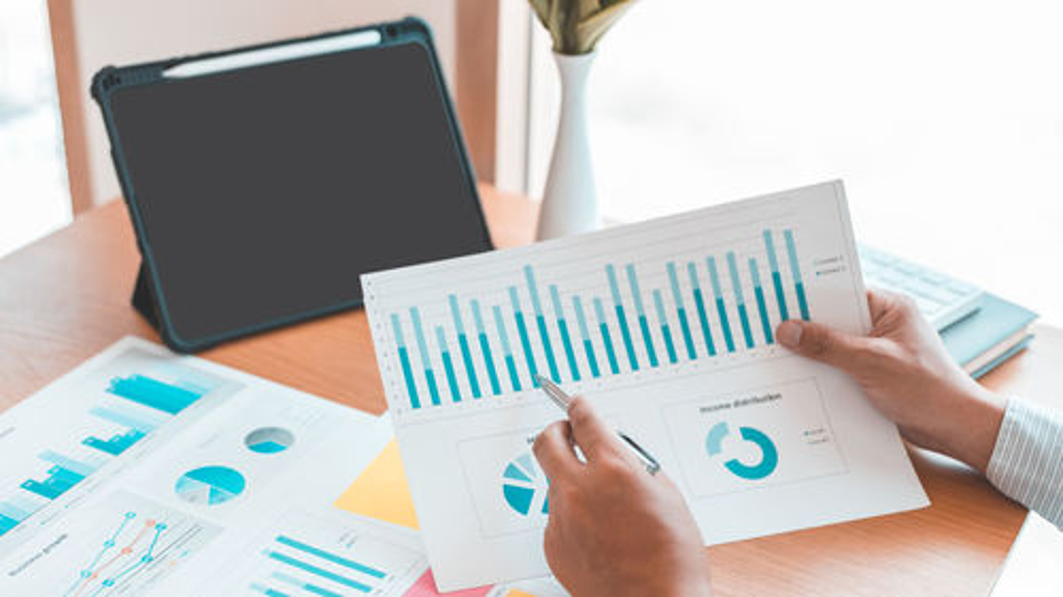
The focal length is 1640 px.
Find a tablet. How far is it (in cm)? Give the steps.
Location: (288, 177)
Edge pixels: (135, 219), (458, 130)
Size in the image = √((458 − 135)² + (219 − 130)²) = 335 px
Real size ≈ 23.6 cm
Distance = focal length × real size ÷ size in the image = 1640 × 23.6 ÷ 335 = 115.5 cm
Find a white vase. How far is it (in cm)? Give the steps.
Location: (570, 158)
Edge pixels: (566, 234), (577, 56)
Size in the image = √((577 − 566)² + (234 − 56)²) = 178 px
Real size ≈ 12.9 cm
Distance = focal length × real size ÷ size in the image = 1640 × 12.9 ÷ 178 = 118.9 cm
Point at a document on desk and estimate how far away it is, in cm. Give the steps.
Location: (643, 374)
Edge pixels: (387, 396), (868, 328)
Size in the image = √((868 − 387)² + (396 − 328)²) = 486 px
Real size ≈ 29.6 cm
Distance = focal length × real size ÷ size in the image = 1640 × 29.6 ÷ 486 = 99.9 cm
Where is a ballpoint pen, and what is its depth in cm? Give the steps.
Location: (626, 438)
Edge pixels: (536, 379), (660, 468)
Size in the image = √((660 − 536)² + (468 − 379)²) = 153 px
Real size ≈ 9.0 cm
Distance = focal length × real size ÷ size in the image = 1640 × 9.0 ÷ 153 = 96.5 cm
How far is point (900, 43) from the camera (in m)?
1.527
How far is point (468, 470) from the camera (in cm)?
96.0
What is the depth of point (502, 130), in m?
1.550
